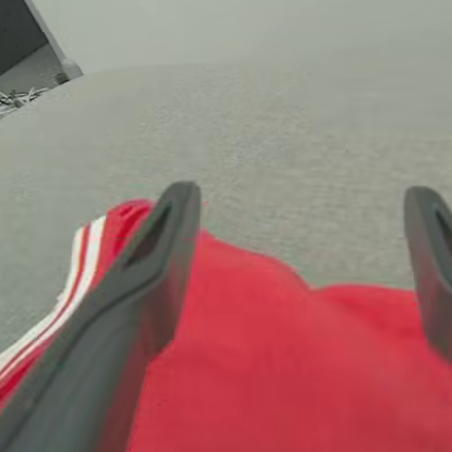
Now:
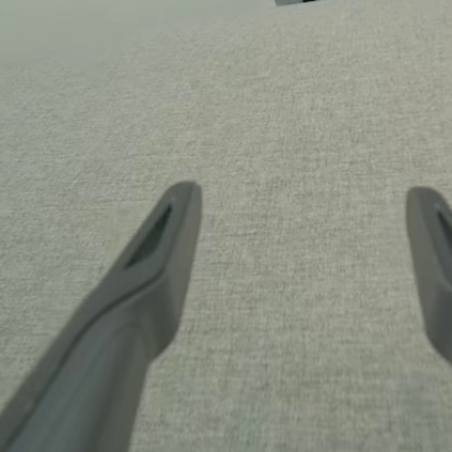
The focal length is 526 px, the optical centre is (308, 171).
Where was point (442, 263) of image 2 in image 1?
on the gripper
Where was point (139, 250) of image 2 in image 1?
on the gripper
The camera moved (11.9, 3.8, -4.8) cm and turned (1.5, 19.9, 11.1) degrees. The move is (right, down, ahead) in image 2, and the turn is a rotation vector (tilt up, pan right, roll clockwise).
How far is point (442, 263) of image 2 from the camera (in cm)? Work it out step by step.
Same point in image 1: it moves with the camera, so can't triangulate
Depth: about 8.6 cm
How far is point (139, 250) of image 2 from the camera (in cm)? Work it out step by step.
Same point in image 1: it moves with the camera, so can't triangulate
Depth: about 8.9 cm
